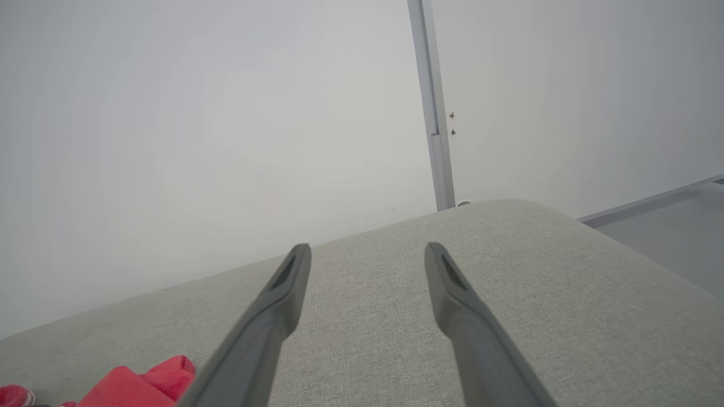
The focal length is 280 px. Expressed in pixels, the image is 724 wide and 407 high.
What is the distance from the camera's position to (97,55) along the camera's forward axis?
451 millimetres

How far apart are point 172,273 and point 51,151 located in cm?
31.8

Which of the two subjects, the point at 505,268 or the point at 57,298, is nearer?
the point at 505,268

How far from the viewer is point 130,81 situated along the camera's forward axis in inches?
18.60

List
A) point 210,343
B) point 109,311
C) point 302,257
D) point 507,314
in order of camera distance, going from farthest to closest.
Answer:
point 109,311
point 210,343
point 507,314
point 302,257

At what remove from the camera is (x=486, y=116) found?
64.7 centimetres

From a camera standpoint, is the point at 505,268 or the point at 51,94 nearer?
the point at 505,268

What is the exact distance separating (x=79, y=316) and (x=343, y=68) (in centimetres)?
63.1

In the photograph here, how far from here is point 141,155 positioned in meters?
0.52

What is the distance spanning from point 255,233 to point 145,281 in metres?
0.27

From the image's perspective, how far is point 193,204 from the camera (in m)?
0.56

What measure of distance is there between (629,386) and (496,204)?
0.31m

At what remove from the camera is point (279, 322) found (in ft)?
0.27

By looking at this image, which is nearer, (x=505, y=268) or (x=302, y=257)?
(x=302, y=257)

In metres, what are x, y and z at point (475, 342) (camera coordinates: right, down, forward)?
(0.028, 0.034, 0.068)

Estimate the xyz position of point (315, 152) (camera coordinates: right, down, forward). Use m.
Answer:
(-0.090, -0.104, 0.571)

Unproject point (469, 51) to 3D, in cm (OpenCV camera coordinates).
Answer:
(23.5, -32.6, 58.9)

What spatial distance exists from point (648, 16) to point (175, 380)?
115.0cm

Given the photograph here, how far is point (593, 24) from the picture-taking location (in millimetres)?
624

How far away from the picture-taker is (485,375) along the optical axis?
0.06 metres

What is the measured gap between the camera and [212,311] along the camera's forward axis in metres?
0.36

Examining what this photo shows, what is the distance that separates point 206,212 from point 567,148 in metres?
0.89

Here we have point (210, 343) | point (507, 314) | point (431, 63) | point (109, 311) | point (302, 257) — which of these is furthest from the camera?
point (431, 63)
